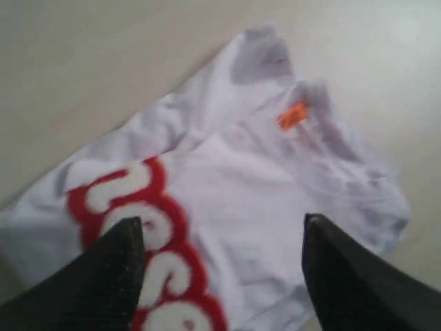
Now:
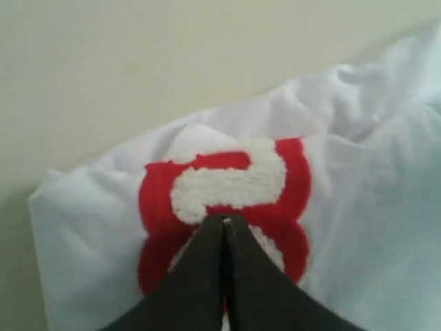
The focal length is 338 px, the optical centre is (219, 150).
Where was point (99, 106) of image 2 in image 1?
out of view
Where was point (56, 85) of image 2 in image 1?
out of view
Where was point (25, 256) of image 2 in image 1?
out of view
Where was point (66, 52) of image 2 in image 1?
out of view
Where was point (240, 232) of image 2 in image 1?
on the gripper
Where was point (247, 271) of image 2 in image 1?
on the gripper
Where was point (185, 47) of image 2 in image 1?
out of view
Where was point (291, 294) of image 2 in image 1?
on the gripper
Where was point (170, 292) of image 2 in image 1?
on the gripper
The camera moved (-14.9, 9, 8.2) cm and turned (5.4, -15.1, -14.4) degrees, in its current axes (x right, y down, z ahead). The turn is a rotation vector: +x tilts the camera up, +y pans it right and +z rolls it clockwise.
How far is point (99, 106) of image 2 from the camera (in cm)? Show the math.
In image 1: out of view, so can't triangulate
Estimated depth ≈ 19.4 cm
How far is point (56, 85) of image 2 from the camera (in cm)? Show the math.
In image 1: out of view, so can't triangulate
Estimated depth ≈ 19.5 cm
